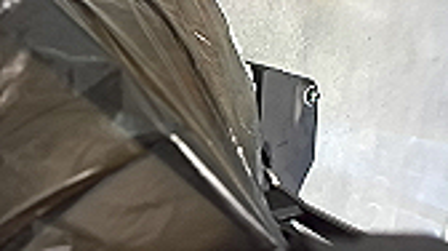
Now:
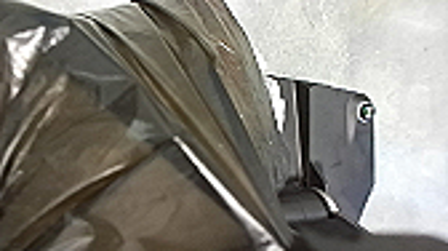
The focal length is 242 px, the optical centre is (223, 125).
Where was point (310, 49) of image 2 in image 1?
[268, 31]
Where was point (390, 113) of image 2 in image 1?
[335, 96]
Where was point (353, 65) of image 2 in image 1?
[306, 49]
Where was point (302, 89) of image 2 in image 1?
[257, 72]
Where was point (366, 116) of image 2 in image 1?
[311, 100]
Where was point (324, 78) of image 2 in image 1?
[279, 61]
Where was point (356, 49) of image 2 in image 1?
[309, 34]
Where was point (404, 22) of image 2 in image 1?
[353, 11]
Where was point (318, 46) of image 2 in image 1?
[276, 29]
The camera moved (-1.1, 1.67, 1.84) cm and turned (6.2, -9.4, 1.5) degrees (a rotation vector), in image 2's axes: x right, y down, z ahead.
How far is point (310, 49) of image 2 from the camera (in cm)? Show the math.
In image 1: (268, 31)
Lens distortion: small
With the camera's turn undone = (268, 31) rotated by (-6.2, 9.4, -1.5) degrees = (306, 55)
Shift in y = 55 − 49 = 6 px, too small to triangulate
Estimated depth ≈ 94.1 cm
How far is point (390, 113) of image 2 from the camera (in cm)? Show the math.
In image 1: (335, 96)
Lens distortion: small
With the camera's turn undone = (335, 96) rotated by (-6.2, 9.4, -1.5) degrees = (386, 117)
Shift in x = 386 − 390 = -4 px, too small to triangulate
Estimated depth ≈ 113.1 cm
